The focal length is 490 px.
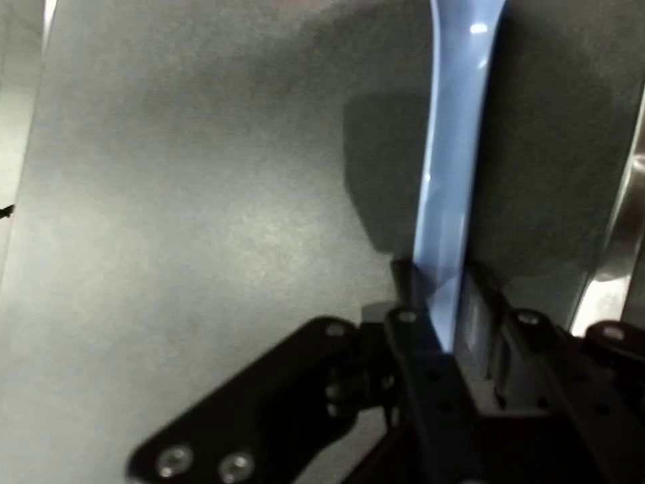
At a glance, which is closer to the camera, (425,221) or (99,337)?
(425,221)

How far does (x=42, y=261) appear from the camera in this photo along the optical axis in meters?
0.192

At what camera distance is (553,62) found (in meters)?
0.139

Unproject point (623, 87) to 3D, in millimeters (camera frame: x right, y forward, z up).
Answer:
(87, 138, 45)

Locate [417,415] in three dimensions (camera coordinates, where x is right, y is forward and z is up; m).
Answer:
(0.016, 0.084, -0.030)

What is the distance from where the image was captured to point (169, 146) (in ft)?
0.550

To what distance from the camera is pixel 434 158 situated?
14.9 cm

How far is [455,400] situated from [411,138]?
91mm

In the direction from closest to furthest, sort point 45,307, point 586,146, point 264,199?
point 586,146 → point 264,199 → point 45,307

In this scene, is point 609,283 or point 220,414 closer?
point 220,414

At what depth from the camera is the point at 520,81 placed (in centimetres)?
14.2

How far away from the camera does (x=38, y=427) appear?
22.5 centimetres

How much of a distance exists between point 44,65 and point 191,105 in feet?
0.159

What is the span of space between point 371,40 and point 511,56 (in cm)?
4.1

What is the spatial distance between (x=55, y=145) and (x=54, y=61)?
0.090 ft

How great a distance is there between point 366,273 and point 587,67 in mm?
94

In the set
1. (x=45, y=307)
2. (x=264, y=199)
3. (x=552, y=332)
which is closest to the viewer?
(x=552, y=332)

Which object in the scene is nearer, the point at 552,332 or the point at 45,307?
the point at 552,332

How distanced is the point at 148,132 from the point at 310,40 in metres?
0.062

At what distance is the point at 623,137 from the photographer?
14.3 centimetres

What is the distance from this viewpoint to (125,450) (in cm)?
22.2

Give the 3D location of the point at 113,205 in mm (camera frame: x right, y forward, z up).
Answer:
(-73, 179, 13)

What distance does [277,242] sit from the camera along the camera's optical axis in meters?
0.175
